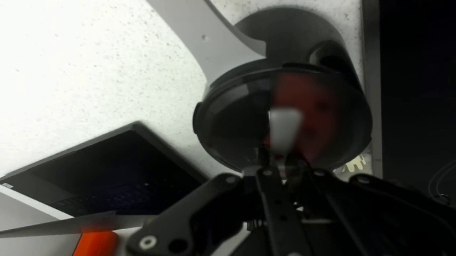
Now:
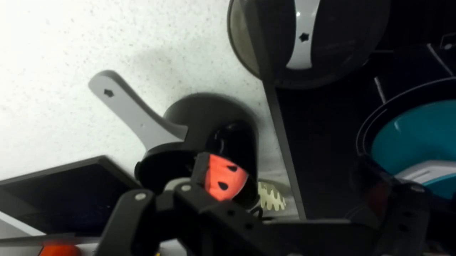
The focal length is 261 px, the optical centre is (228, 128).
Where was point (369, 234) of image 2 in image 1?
on the gripper
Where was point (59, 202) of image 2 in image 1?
[93, 184]
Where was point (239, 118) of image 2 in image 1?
[326, 32]
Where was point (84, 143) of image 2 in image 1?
[113, 107]
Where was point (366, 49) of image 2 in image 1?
out of view
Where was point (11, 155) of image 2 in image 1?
[35, 132]
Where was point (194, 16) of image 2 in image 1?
out of view
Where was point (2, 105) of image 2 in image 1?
[14, 65]
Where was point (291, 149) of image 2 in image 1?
[382, 84]
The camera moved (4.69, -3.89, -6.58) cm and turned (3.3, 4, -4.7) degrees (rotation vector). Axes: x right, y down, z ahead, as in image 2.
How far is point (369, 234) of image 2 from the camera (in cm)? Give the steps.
Same point in image 1: it moves with the camera, so can't triangulate
Depth by eye ~ 8.8 cm
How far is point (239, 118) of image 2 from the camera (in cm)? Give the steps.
Same point in image 1: (326, 32)
Lens distortion: small
Corrected for the turn = (326, 32) rotated by (-3.3, -4, 4.7) degrees = (311, 58)
Parallax in x = 311 - 239 = 72 px
Pixels from centre = 311 - 228 = 83 px
Depth = (focal length * move right - pixels from centre * move ahead) / parallax = (261 * 4.69 - 83 * (-6.58)) / 72 = (1224.09 - (-546.14)) / 72 = 1770.23 / 72 = 24.6 cm
